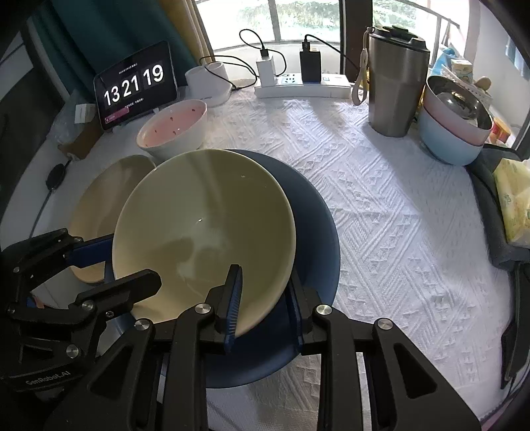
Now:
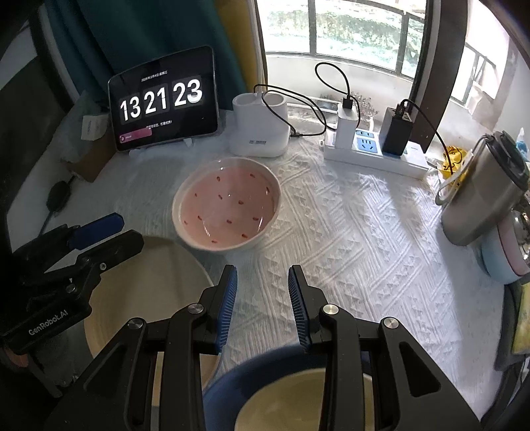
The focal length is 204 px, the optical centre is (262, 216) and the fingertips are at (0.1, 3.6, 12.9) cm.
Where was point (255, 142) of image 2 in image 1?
[204, 98]
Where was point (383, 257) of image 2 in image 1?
[302, 145]
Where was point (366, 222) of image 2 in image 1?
[287, 127]
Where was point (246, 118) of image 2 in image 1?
[196, 83]
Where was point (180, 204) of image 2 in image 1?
[143, 135]
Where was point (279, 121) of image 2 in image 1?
[219, 80]
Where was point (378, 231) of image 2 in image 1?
[298, 130]
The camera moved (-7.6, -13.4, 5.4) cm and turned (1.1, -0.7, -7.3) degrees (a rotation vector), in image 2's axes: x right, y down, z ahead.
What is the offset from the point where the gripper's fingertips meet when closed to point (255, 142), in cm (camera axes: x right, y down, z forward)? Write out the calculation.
In image 1: (204, 98)
Lens distortion: too large to triangulate
Depth by eye ≈ 32.2 cm
Right of the camera ≈ -1.1 cm
Down from the camera ≈ -12.2 cm
From the fingertips = (right, down, depth) - fingertips = (-1.1, -12.2, 32.2) - (0.1, 3.6, 12.9) = (-1.2, -15.8, 19.3) cm
Is that point where the fingertips would close? no
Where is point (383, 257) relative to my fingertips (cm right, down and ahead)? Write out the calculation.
In image 1: (302, 145)
Lens distortion: too large to triangulate
Depth by eye ≈ 21.2 cm
Right of the camera ≈ 14.7 cm
Down from the camera ≈ 4.9 cm
From the fingertips = (right, down, depth) - fingertips = (14.7, 4.9, 21.2) - (0.1, 3.6, 12.9) = (14.6, 1.3, 8.3) cm
Is that point where the fingertips would close? no
